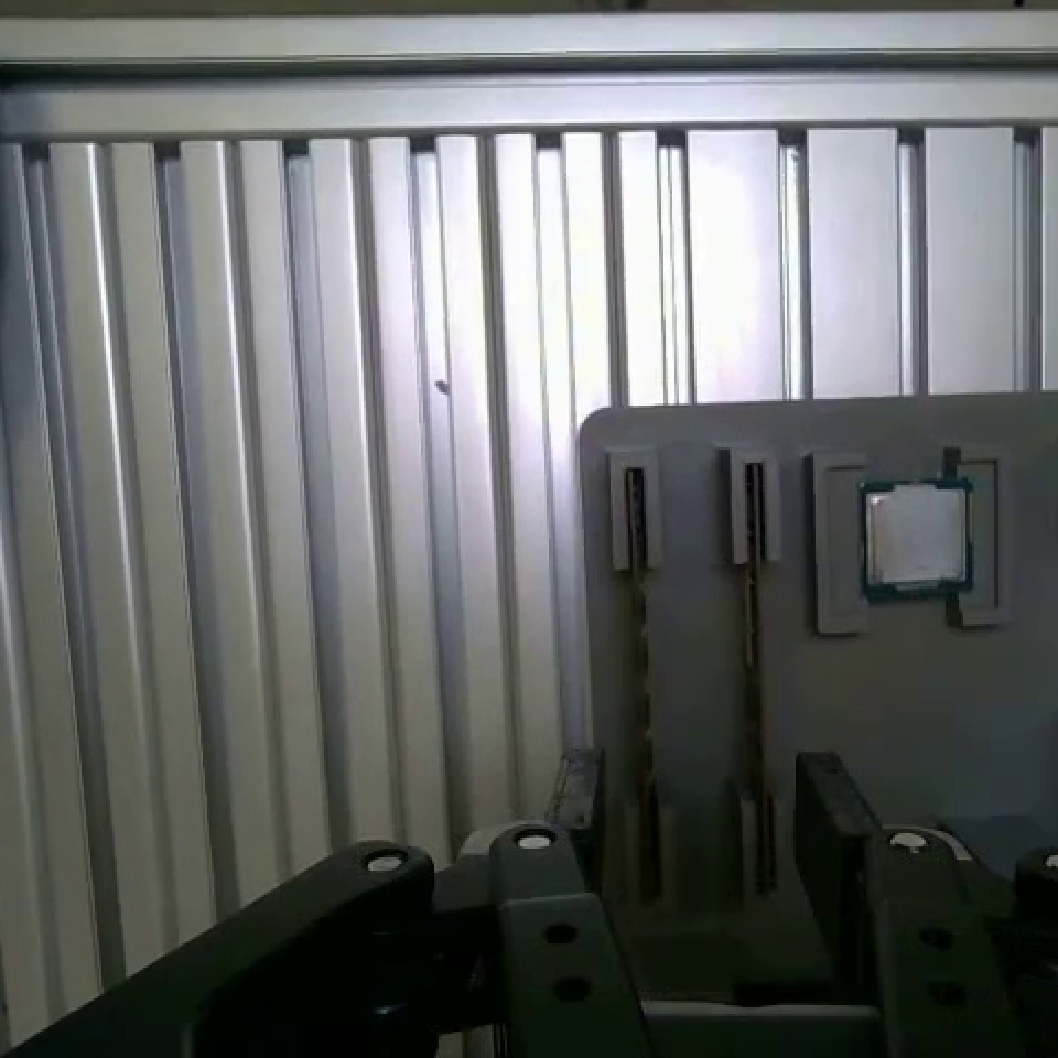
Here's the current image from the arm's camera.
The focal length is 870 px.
the processor chip width, estimated: 3.4cm
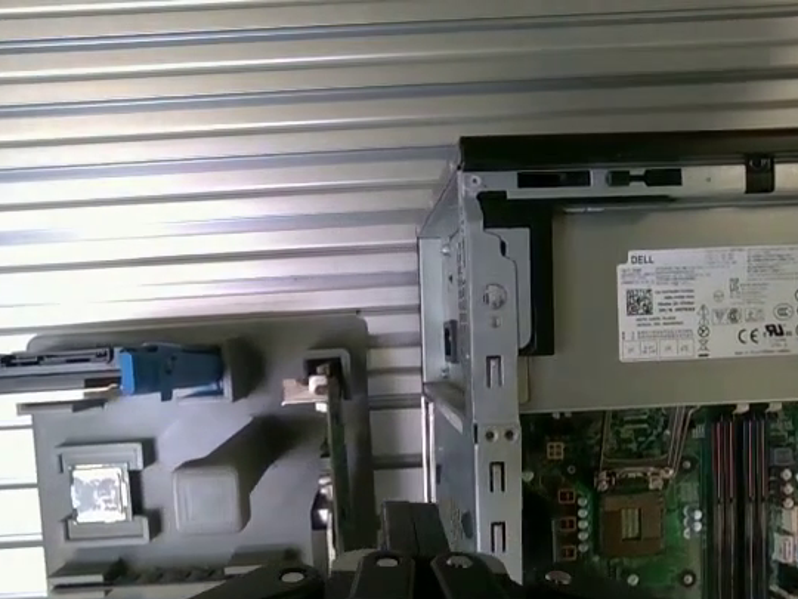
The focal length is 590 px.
the square silver processor chip width, estimated: 3.6cm
